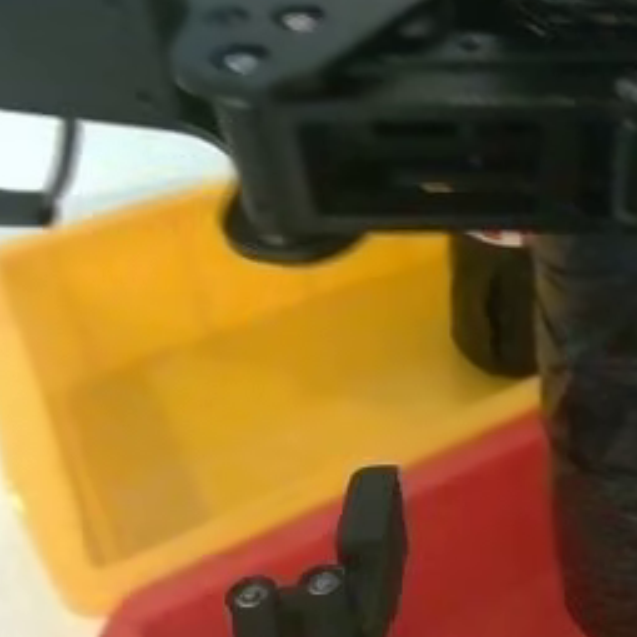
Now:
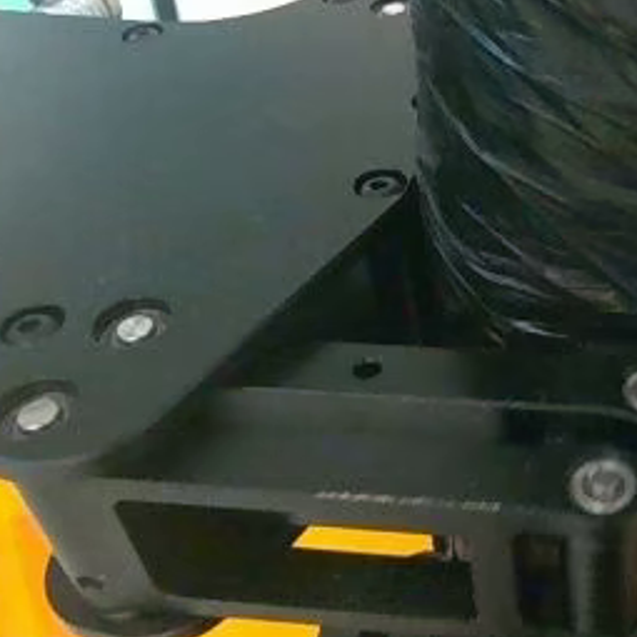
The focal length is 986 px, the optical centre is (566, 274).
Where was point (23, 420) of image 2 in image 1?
[230, 65]
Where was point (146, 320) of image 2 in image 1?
[305, 18]
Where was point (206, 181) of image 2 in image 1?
out of view
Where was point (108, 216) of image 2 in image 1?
out of view
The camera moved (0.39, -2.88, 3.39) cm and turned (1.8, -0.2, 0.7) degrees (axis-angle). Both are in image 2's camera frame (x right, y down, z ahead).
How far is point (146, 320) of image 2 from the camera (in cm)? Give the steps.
Match in image 1: (305, 18)
Lens distortion: small
Corrected for the turn = (305, 18) rotated by (-1.8, 0.2, -0.7) degrees = (308, 54)
Parallax in y = 54 - 320 = -266 px
Pixels from centre = 54 - 274 = -220 px
Depth = (focal length * move down - pixels from centre * move ahead) / parallax = (986 * (-2.88) - (-220) * 3.39) / (-266) = (-2839.68 - (-745.8)) / (-266) = -2093.88 / (-266) = 7.9 cm
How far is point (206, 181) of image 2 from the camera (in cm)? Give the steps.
Match in image 1: out of view, so can't triangulate
Estimated depth: about 9.5 cm
